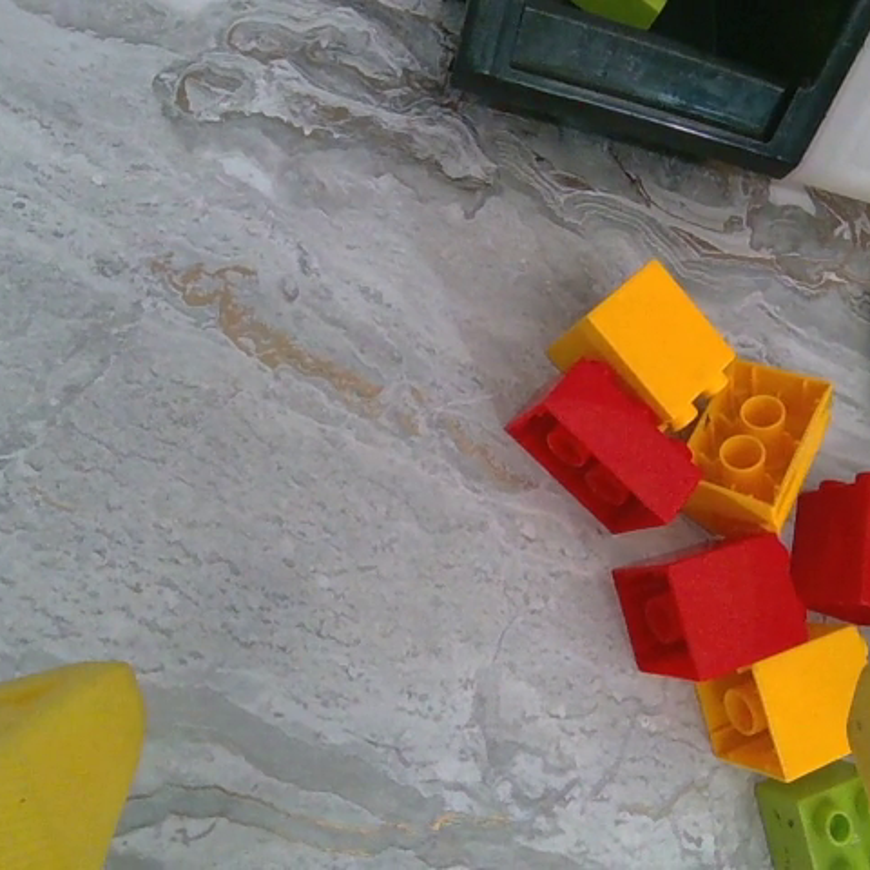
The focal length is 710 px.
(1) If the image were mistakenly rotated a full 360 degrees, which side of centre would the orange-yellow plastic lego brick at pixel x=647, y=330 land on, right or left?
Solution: right
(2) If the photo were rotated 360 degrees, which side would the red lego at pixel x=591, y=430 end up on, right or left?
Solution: right
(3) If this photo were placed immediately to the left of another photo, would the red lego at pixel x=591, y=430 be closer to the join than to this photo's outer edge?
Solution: yes
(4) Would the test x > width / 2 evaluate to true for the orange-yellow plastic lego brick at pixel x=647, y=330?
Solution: yes
